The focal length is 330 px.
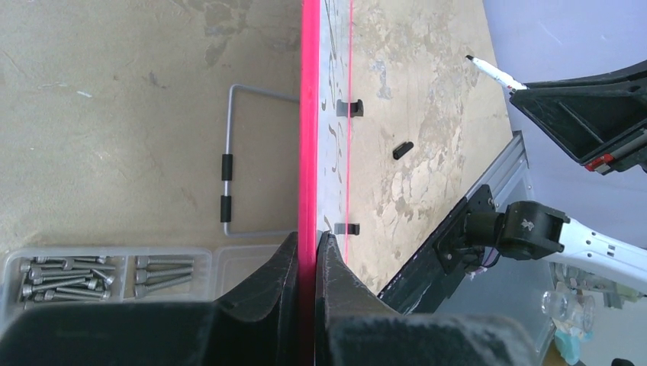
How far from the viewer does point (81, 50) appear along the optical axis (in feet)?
0.84

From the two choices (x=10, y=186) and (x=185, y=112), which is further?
(x=185, y=112)

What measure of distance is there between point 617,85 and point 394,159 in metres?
0.27

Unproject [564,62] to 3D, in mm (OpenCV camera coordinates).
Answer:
(452, -235, 620)

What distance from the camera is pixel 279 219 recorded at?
14.55 inches

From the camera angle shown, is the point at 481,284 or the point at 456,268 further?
the point at 481,284

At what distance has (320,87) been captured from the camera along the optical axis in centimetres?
11.4

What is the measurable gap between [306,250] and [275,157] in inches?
10.52

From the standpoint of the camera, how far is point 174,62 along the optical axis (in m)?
0.30

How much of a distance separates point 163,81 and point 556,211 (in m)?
0.55

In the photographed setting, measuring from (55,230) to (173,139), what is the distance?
0.11 m

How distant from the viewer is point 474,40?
62.3 centimetres

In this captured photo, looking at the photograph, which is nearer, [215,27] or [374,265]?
[215,27]

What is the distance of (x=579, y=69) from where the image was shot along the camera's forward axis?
61.0 centimetres

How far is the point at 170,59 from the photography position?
0.968 ft

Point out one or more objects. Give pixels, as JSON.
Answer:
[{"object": "bent wire stand", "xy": [230, 175]}]

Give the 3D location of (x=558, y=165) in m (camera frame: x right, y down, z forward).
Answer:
(0.520, -0.047, 0.733)

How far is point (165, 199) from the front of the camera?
29.6cm
